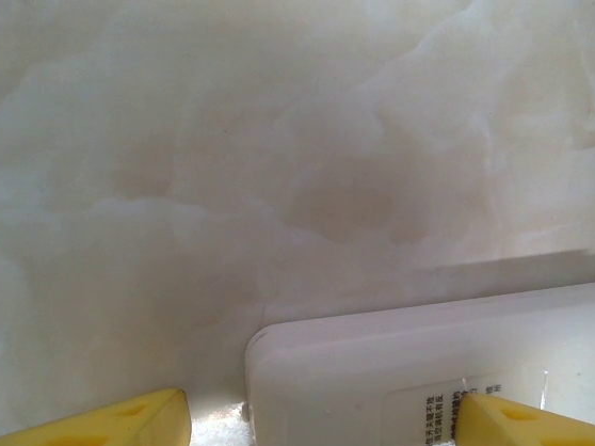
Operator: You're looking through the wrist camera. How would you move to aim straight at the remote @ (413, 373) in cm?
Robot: 1.9 centimeters to the right, then 1.2 centimeters up
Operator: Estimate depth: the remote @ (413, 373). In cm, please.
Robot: roughly 8.8 centimeters
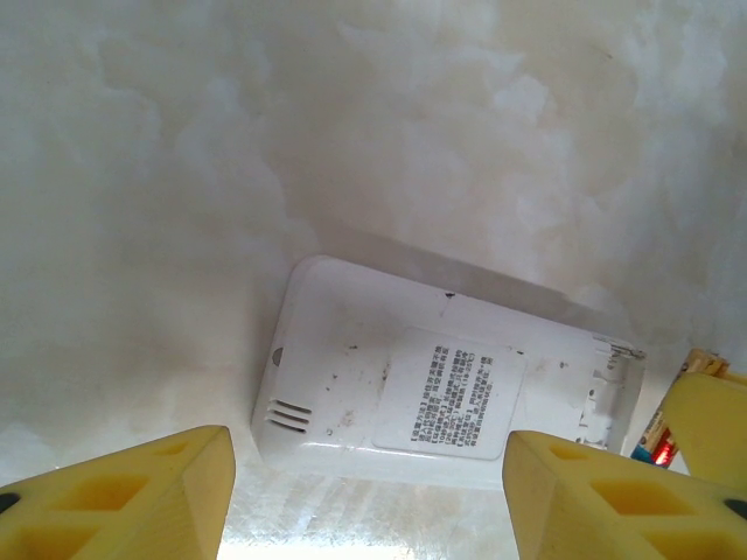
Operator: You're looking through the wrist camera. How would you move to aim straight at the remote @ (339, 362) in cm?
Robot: 0.7 centimeters to the left, then 0.7 centimeters up
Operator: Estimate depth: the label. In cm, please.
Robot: roughly 12.0 centimeters
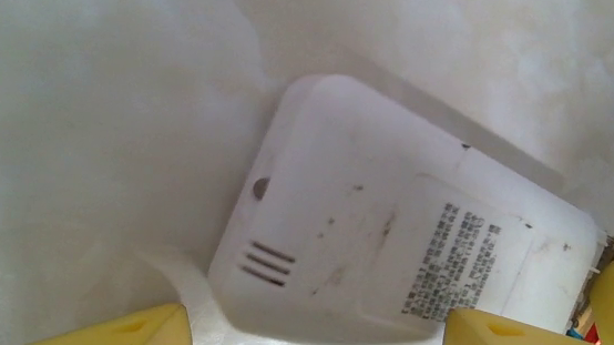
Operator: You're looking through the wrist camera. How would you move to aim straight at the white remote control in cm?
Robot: 1.4 centimeters to the right, then 2.4 centimeters up
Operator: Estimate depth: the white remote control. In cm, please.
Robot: roughly 8.8 centimeters
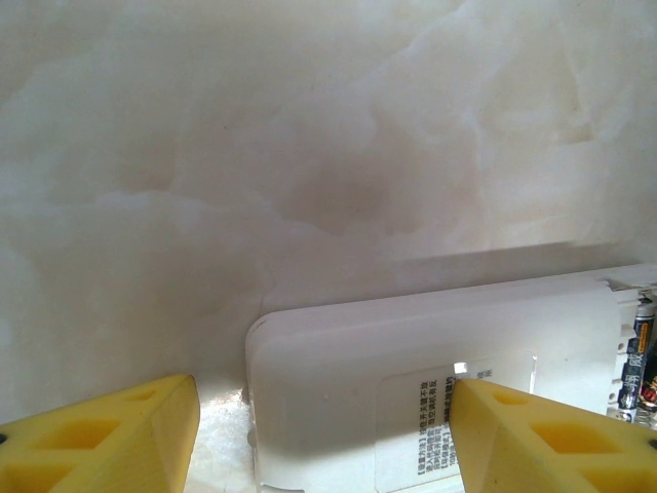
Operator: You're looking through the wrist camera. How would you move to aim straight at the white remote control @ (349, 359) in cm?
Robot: 0.5 centimeters to the right, then 1.4 centimeters up
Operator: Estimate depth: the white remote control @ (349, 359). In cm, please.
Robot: roughly 8.4 centimeters
